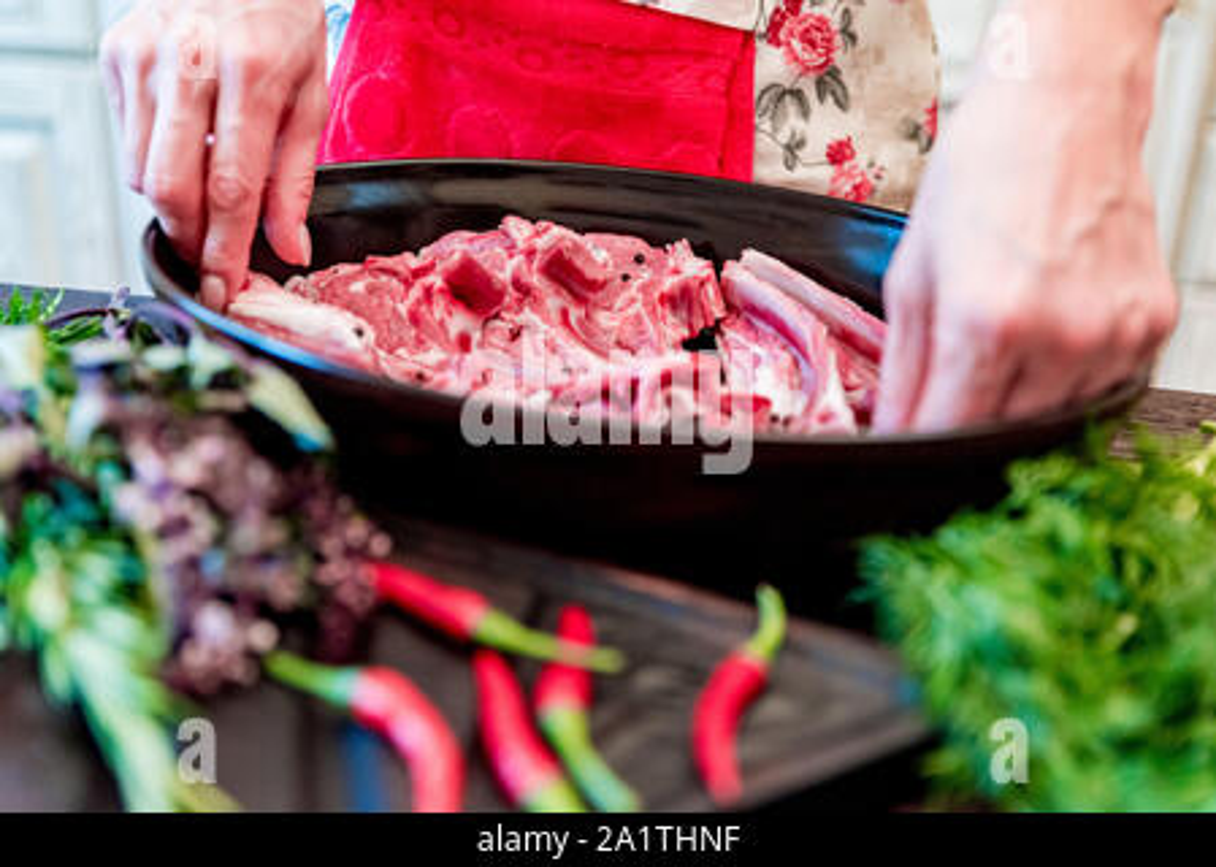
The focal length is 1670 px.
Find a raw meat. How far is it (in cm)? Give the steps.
Position in the image: (591, 326)
Opposite edges: (239, 293), (878, 358)
Size in pixels = sqrt((878 - 239)^2 + (358 - 293)^2) = 642 px
Actual size: about 27.9 cm
Distance from the camera = focal length * actual size / size in pixels = 1670 * 27.9 / 642 = 72.6 cm
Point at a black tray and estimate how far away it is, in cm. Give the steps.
Position in the image: (632, 478)
Opposite edges: (144, 250), (997, 486)
Size in pixels = sqrt((997 - 144)^2 + (486 - 250)^2) = 885 px
Actual size: about 27.5 cm
Distance from the camera = focal length * actual size / size in pixels = 1670 * 27.5 / 885 = 51.9 cm
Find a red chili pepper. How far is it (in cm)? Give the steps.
Position in the image: (480, 619)
Opposite edges: (372, 578), (618, 670)
Size in pixels = sqrt((618 - 372)^2 + (670 - 578)^2) = 263 px
Actual size: about 7.7 cm
Distance from the camera = focal length * actual size / size in pixels = 1670 * 7.7 / 263 = 48.9 cm
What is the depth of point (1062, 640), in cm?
46.0
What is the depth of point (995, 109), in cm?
57.4
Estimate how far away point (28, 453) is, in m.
0.48
